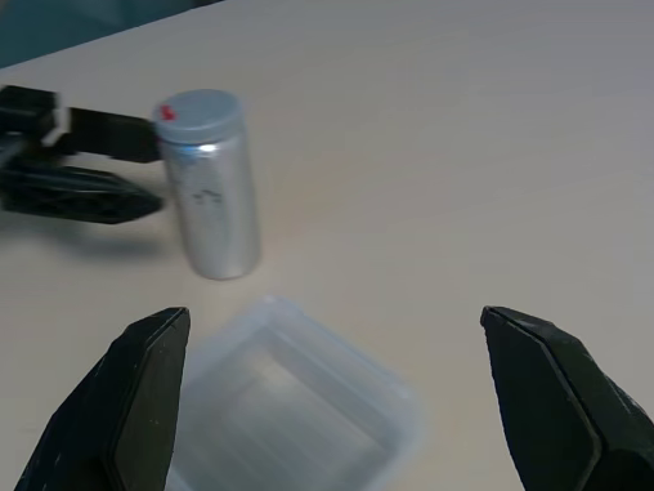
I'm curious how wide the bottle is.
A) 5.0 centimeters B) 8.4 centimeters
Answer:
A
Please report the distance between the lens and the bottle.
A) 54.9 centimeters B) 28.7 centimeters
Answer:
B
How long is the bottle in actual size?
A) 19.8 centimeters B) 12.3 centimeters
Answer:
B
